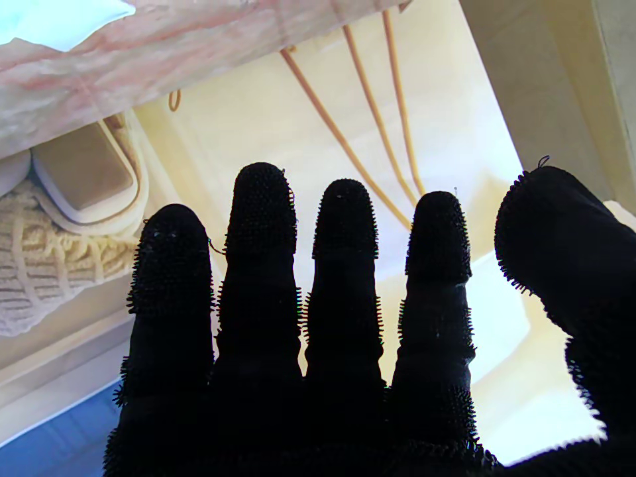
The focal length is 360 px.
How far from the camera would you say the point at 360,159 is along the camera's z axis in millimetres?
581

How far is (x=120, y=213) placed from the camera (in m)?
0.502

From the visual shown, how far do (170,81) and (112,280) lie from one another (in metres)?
0.260

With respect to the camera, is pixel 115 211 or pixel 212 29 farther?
pixel 115 211

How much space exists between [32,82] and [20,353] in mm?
317

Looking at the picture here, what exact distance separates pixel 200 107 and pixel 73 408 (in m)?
0.409

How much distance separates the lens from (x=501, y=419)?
2.042 ft

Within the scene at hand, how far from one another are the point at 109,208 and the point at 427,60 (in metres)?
0.521

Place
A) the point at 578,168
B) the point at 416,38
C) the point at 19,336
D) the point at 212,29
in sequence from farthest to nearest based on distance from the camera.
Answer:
the point at 416,38
the point at 19,336
the point at 212,29
the point at 578,168

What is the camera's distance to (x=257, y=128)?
1.763 ft

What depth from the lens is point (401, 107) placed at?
581 mm

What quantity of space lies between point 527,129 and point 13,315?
0.588 metres

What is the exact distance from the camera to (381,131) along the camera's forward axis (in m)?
0.581

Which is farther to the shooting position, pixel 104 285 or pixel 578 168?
pixel 104 285

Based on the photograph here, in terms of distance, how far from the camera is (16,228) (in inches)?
18.91

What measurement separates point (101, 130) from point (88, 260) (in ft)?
0.560

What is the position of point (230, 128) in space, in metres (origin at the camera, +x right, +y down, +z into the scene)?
(-0.123, -0.157, 0.530)

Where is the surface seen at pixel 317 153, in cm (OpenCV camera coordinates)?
(0.1, -13.1, 56.4)

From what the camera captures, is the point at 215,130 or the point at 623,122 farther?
the point at 215,130

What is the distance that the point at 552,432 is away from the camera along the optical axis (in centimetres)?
65.2

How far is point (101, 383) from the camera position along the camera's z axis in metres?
0.447

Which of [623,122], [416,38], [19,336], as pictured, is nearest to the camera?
[623,122]

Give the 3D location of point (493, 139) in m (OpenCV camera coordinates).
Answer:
(0.312, -0.176, 0.628)
